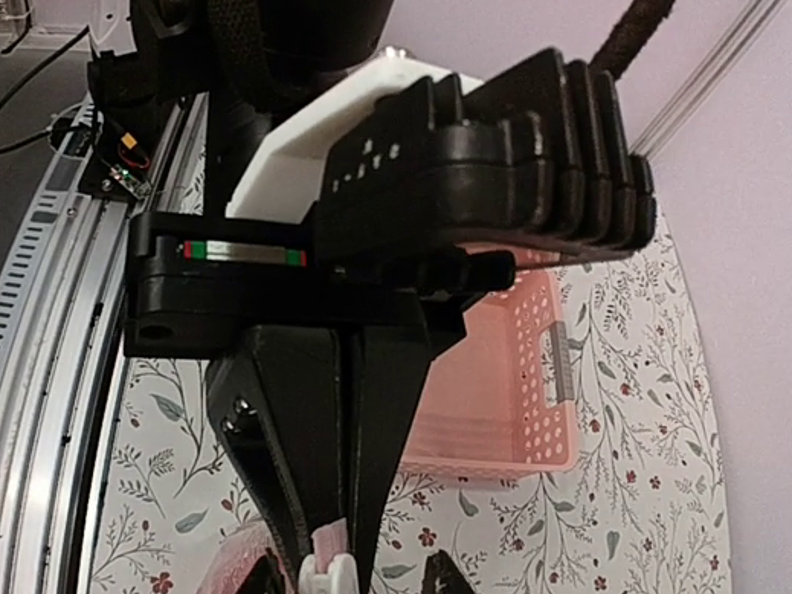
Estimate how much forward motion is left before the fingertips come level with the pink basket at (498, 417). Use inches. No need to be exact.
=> around 13in
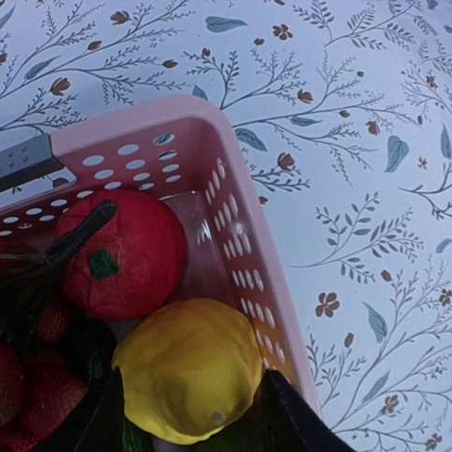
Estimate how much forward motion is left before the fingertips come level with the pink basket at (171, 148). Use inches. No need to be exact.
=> around 3in
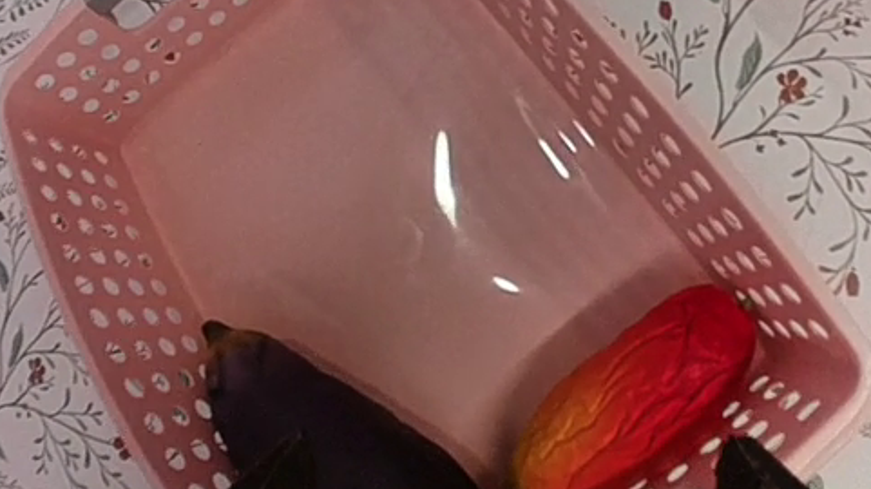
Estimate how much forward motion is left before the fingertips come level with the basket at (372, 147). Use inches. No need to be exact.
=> around 7in
